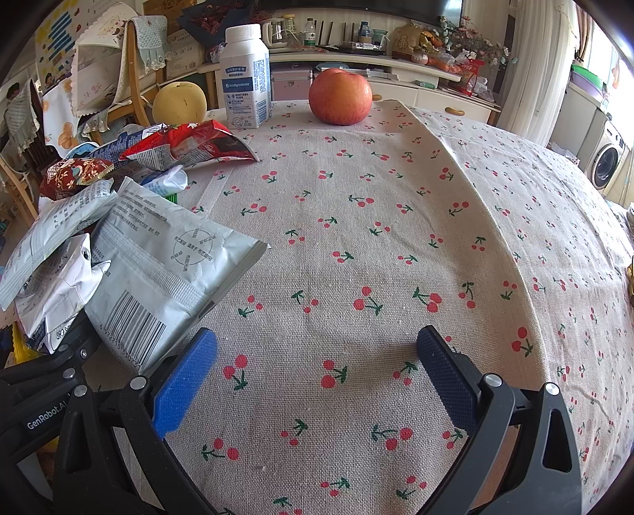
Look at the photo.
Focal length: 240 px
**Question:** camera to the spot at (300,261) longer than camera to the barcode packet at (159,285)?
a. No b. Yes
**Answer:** b

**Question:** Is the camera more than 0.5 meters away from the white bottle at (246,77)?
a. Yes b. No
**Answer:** b

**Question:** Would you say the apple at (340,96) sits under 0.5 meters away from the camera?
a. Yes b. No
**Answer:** a

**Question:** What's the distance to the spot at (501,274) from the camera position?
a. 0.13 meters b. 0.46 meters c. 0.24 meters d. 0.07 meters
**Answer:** a

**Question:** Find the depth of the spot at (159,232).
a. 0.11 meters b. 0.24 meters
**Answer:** a

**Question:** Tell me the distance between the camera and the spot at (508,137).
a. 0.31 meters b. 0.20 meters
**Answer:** a

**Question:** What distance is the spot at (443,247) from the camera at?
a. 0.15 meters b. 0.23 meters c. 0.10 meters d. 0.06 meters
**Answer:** a

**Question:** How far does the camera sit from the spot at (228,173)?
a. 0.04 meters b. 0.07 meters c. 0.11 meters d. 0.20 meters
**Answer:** d

